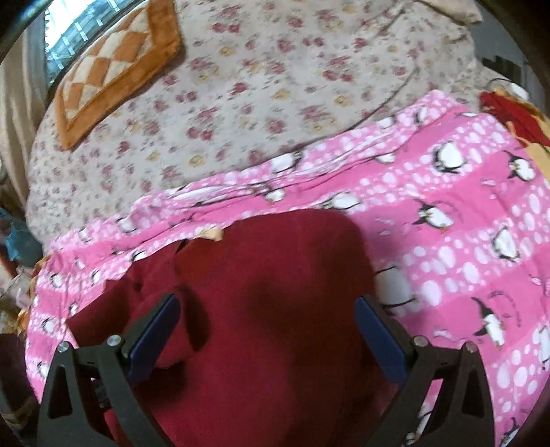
The distance from the camera to the spot at x=105, y=193 comes out to 36.6 cm.
The distance from the camera to the spot at x=412, y=235 comes out to 17.9 cm.
The distance from the camera to the spot at x=273, y=226 comes out to 24.4 cm.
The distance from the camera to the spot at x=112, y=225 comes out to 34.7 cm.
The distance from the camera to the spot at x=155, y=143 comes out to 32.9 cm.
The distance from the camera to the spot at x=245, y=171 comes out to 30.0 cm.
Measured point to point, the spot at x=105, y=193 and the spot at x=386, y=228 are 52.5 cm apart.
Measured from the camera, the spot at x=386, y=228 is 20.0 cm away.
